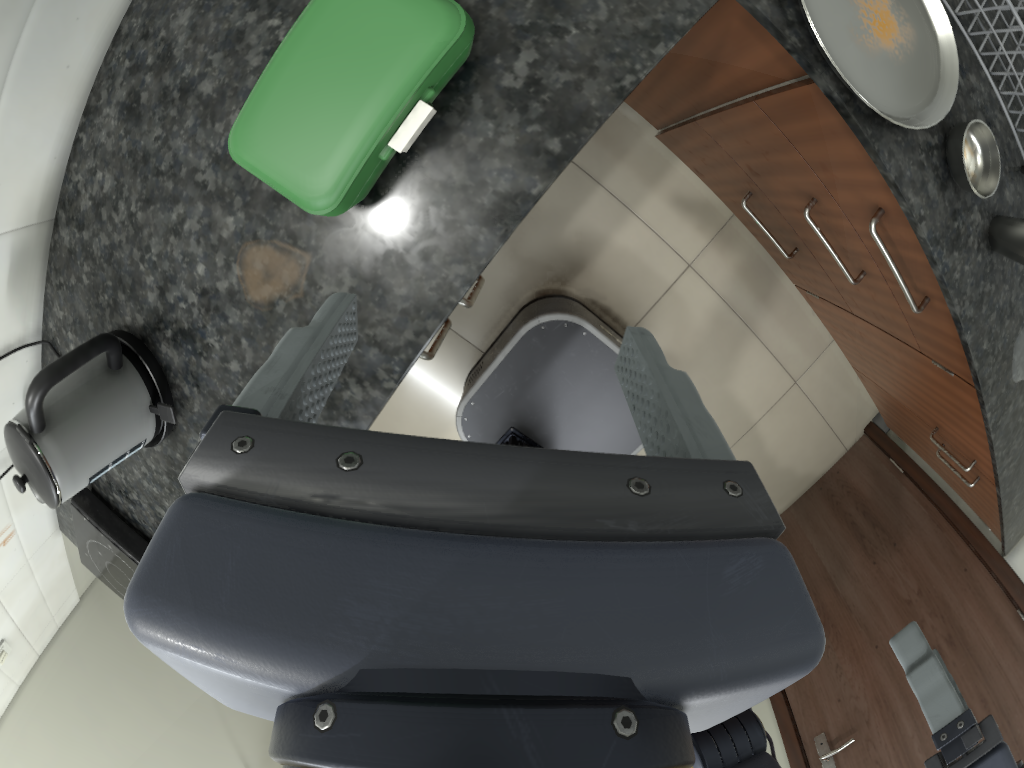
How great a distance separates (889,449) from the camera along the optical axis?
1.23 meters

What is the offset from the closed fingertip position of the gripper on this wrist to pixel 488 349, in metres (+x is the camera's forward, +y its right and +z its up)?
(1.075, -0.058, 0.078)

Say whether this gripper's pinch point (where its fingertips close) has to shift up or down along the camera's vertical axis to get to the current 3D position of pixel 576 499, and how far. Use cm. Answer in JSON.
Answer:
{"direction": "down", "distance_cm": 3.9}

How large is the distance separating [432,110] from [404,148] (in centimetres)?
4.1

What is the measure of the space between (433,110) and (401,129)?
34mm

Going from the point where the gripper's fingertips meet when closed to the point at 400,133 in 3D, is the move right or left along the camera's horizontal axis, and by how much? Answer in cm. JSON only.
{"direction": "left", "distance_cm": 7.8}

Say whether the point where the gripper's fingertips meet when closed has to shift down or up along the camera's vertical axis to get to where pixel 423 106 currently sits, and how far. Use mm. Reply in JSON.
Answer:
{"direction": "up", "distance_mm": 191}

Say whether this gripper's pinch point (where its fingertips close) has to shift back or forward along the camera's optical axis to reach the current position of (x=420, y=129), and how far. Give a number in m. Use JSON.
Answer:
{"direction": "forward", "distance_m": 0.150}

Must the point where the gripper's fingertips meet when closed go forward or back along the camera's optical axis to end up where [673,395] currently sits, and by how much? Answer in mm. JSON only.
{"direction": "back", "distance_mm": 37}

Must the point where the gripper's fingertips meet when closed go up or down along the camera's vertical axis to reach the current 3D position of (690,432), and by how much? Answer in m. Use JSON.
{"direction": "down", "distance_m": 0.033}

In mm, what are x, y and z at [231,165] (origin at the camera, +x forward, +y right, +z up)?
(352, -291, 227)

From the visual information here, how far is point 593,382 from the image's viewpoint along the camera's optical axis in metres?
1.08

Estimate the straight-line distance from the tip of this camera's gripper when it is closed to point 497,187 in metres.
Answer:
0.25

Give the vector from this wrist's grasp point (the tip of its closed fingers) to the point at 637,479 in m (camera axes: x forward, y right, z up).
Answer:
(-0.087, 0.031, -0.037)

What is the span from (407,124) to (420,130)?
0.087ft

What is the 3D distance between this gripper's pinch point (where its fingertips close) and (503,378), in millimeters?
928

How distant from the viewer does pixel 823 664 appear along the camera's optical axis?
3.243ft

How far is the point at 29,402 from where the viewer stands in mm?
251

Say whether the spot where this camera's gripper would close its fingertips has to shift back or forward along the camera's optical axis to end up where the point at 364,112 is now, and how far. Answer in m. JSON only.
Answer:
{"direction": "forward", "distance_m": 0.109}

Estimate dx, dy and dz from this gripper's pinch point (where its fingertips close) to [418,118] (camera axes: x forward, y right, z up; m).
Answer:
(0.125, -0.063, 0.183)
